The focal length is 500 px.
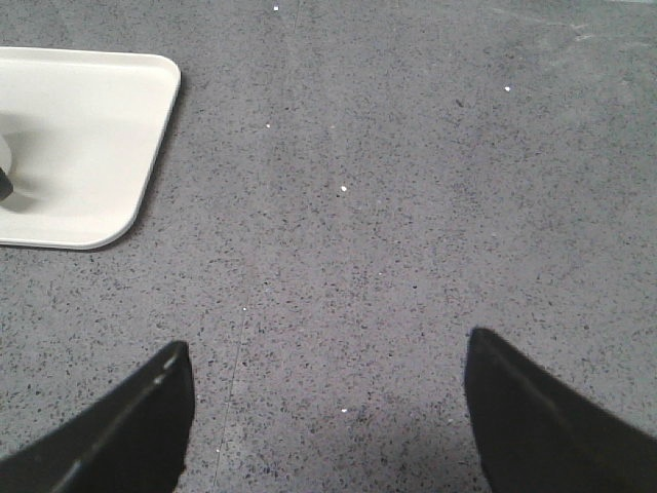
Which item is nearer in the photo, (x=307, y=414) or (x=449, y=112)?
(x=307, y=414)

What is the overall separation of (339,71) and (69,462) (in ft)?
1.56

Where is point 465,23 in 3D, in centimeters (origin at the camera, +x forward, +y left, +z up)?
(55.0, -15.1, 22.8)

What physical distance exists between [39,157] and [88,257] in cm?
11.6

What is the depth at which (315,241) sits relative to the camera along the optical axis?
1.272 ft

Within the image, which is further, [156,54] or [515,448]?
[156,54]

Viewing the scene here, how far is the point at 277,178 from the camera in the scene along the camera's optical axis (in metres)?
0.42

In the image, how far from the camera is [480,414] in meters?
0.11

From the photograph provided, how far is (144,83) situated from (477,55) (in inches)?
13.06

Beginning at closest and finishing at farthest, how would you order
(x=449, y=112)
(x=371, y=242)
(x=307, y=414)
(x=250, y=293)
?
(x=307, y=414)
(x=250, y=293)
(x=371, y=242)
(x=449, y=112)

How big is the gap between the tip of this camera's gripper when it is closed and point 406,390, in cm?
22.5

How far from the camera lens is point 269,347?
13.37 inches

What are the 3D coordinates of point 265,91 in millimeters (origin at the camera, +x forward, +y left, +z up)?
(483, 57, 136)

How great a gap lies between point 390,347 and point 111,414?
0.27 meters

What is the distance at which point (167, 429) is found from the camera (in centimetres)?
9.5

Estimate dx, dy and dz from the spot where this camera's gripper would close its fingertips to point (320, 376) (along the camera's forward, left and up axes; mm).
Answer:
(213, 6, -60)

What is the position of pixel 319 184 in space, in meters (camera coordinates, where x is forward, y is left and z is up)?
(0.420, 0.005, 0.042)

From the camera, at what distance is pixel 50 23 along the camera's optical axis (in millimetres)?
538

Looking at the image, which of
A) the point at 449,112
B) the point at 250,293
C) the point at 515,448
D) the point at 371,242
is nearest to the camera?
the point at 515,448

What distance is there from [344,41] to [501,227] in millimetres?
263

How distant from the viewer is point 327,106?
47.4 centimetres

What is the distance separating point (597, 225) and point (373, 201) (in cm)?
17.7

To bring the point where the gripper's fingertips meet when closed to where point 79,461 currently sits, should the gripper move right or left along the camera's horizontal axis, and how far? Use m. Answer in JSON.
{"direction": "left", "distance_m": 0.036}

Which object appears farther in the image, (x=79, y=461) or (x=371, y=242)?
(x=371, y=242)

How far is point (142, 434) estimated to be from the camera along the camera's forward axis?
0.277 ft

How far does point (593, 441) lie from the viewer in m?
0.07

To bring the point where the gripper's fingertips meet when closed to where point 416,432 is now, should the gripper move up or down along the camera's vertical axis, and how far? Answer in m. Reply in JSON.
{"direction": "down", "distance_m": 0.089}
